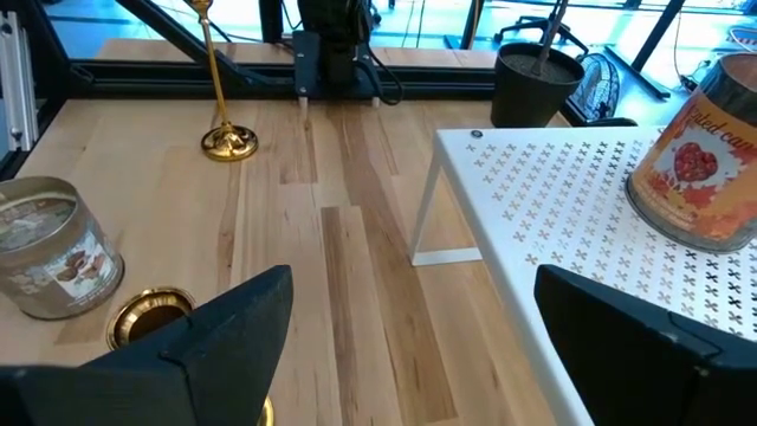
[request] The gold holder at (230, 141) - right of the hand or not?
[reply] No.
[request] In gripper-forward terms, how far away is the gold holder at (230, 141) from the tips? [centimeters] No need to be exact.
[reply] 37 centimeters.
